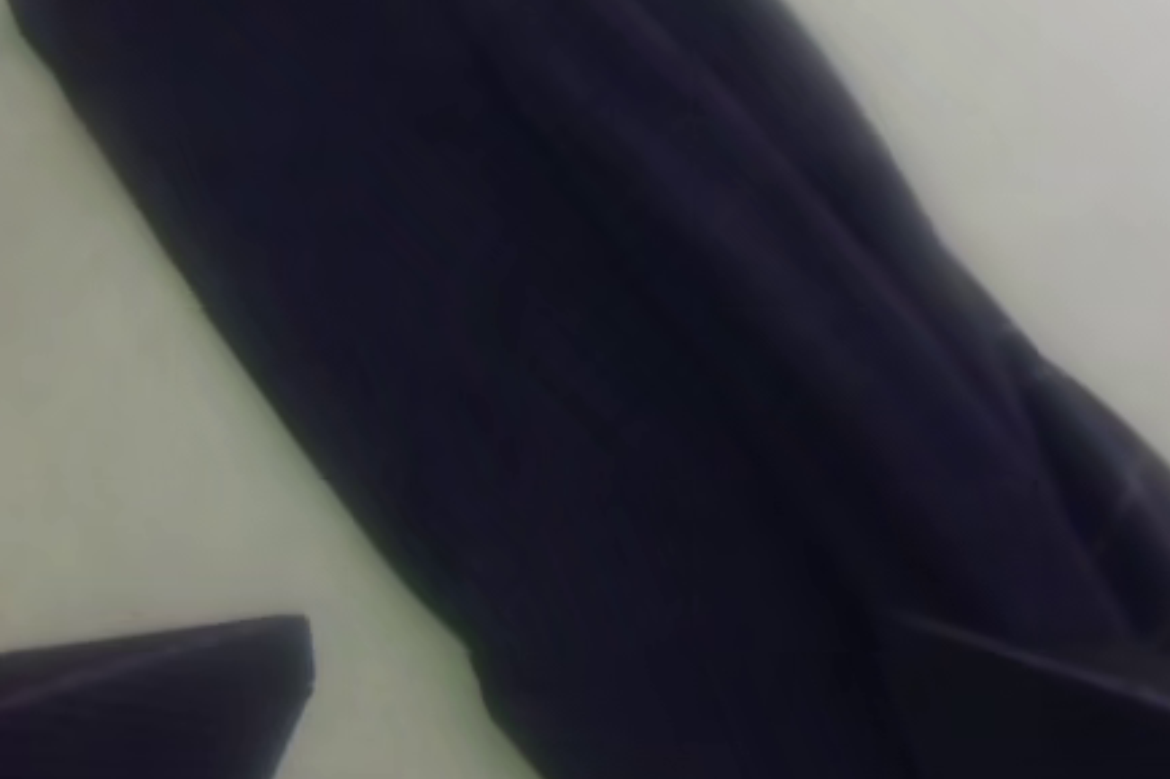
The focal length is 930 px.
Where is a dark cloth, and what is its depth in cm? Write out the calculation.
Location: (691, 435)
Edge pixels: (462, 637), (937, 238)
Size in the image = √((937 - 462)² + (637 - 238)²) = 620 px
Real size ≈ 16.1 cm
Depth = focal length × real size / size in the image = 930 × 16.1 / 620 = 24.2 cm
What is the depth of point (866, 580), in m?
0.22
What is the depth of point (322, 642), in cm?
24.8
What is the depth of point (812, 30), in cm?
26.1
